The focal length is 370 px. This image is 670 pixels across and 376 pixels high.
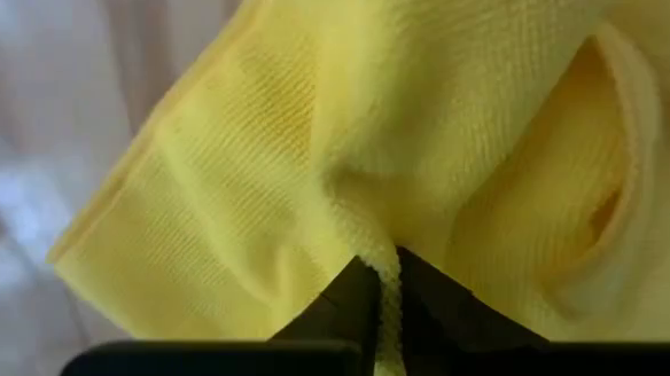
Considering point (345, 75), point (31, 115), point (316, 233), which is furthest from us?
point (31, 115)

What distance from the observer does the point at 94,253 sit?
0.144 meters

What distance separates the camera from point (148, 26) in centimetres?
12.7

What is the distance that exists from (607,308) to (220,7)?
17.2cm

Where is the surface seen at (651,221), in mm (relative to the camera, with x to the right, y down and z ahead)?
(106, 11, 119)

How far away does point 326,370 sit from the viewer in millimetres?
35

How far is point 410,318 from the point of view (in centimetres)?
8.0

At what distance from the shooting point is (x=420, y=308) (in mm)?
72

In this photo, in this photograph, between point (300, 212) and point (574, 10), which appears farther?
point (300, 212)

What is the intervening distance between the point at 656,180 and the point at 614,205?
17 millimetres

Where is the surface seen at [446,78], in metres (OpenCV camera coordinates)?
(0.027, -0.027, 0.090)

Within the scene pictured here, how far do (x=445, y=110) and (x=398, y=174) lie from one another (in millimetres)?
21

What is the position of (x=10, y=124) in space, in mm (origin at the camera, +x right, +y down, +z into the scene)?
(-126, -25, 150)

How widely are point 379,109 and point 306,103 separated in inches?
1.07

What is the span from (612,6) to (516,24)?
42 millimetres

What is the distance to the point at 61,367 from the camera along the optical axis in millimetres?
202

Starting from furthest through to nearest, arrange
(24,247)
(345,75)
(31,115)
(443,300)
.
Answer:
(24,247) > (31,115) > (345,75) > (443,300)

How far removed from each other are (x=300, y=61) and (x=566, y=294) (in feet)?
0.385

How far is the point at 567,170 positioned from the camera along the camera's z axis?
115 mm

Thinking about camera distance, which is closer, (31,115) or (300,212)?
(300,212)

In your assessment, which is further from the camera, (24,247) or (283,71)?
(24,247)

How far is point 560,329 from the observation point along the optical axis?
130mm

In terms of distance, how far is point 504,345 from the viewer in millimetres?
54
